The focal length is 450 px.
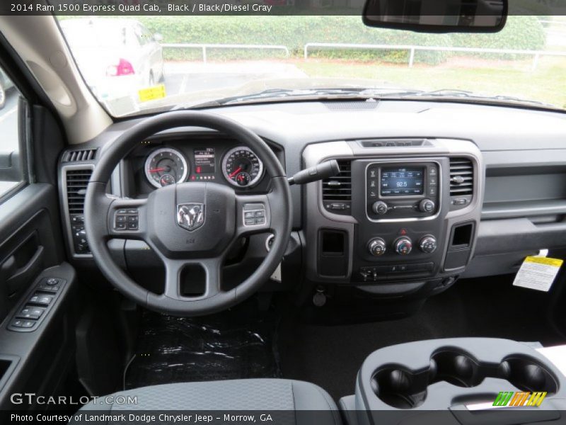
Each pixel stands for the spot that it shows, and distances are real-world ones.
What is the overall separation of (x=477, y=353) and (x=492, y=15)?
115cm

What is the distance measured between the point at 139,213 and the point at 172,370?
1098 mm

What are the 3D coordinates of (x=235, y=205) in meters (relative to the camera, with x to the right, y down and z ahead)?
(-0.16, -0.02, 1.54)

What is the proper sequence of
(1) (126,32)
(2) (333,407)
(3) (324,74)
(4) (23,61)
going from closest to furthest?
(2) (333,407)
(4) (23,61)
(1) (126,32)
(3) (324,74)

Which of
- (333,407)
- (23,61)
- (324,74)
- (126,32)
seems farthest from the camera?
(324,74)

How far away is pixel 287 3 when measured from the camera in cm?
180

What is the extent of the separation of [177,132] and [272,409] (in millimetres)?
1125

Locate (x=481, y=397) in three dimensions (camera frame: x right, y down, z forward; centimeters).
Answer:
(54, 50, 123)

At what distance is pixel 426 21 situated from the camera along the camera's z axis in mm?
1562

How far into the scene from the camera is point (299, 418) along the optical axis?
4.18 feet

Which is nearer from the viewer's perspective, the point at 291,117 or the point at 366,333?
the point at 291,117

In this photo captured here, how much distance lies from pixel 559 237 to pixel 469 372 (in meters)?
1.37

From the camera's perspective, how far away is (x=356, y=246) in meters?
1.92

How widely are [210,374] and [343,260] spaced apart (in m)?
0.94

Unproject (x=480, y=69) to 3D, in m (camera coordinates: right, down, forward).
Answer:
(1.07, -0.77, 2.42)

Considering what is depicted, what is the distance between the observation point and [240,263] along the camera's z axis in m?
1.93

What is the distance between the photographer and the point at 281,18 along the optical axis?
1.97m

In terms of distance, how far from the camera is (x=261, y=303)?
2.38 metres

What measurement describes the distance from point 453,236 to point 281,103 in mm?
1044

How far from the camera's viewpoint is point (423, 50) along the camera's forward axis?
229 centimetres

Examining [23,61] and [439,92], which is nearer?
[23,61]

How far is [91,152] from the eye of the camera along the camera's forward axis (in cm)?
192

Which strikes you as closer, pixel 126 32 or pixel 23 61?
pixel 23 61
